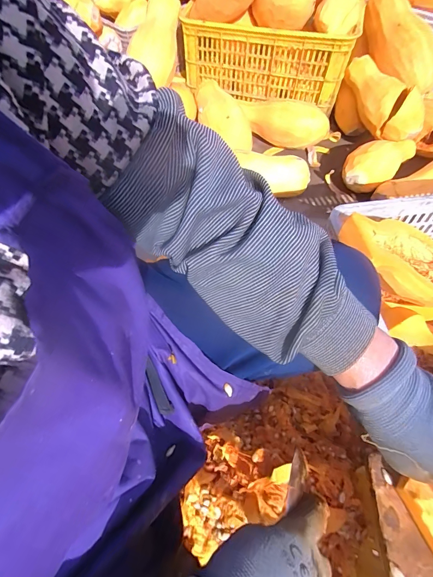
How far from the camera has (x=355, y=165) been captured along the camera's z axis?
87.3cm

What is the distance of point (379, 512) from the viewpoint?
0.325 meters

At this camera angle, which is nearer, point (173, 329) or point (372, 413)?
point (372, 413)

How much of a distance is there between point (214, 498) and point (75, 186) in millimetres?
504

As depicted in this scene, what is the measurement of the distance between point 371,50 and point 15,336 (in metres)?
1.241

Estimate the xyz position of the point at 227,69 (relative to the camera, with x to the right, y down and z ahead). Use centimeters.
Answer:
(3.7, -72.4, 99.9)

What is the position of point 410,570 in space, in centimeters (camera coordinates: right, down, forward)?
(16.7, 24.2, 30.5)

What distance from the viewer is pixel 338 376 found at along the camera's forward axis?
0.256 meters

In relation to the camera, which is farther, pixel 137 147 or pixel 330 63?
pixel 330 63

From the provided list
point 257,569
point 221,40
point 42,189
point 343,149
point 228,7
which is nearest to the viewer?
point 42,189

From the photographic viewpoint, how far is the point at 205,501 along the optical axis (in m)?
0.494

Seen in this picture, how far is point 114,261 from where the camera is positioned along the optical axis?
0.181 m

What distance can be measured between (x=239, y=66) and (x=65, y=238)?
1.100m

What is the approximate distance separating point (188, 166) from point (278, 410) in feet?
1.482

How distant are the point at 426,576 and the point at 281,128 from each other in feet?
3.278

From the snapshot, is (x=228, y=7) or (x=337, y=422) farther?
(x=228, y=7)

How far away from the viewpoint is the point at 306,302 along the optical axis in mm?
237

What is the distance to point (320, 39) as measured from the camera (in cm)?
85.5

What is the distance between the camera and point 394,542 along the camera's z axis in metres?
0.314

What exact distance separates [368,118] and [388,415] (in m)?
0.974

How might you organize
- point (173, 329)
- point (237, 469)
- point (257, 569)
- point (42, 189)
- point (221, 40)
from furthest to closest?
1. point (221, 40)
2. point (237, 469)
3. point (173, 329)
4. point (257, 569)
5. point (42, 189)

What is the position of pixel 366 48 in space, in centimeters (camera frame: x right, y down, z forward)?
(46.0, -74.0, 95.0)

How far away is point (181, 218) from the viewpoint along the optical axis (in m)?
0.222
